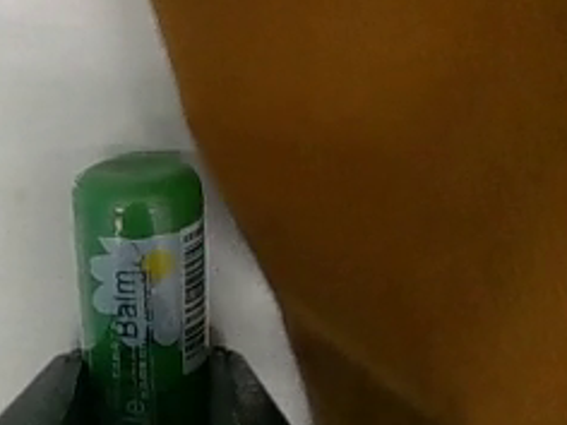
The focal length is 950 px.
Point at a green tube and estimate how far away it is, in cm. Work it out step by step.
Location: (138, 277)
Edges: (91, 381), (208, 376)
Apparent span = √((208 - 91)² + (381 - 376)²) = 117 px
Actual span ≈ 1.6 cm
Depth = focal length · actual span / apparent span = 950 · 1.6 / 117 = 13.0 cm
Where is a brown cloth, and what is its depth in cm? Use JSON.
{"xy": [565, 25], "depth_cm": 11.7}
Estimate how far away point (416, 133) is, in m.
0.12
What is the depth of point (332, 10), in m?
0.12
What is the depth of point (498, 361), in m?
0.13
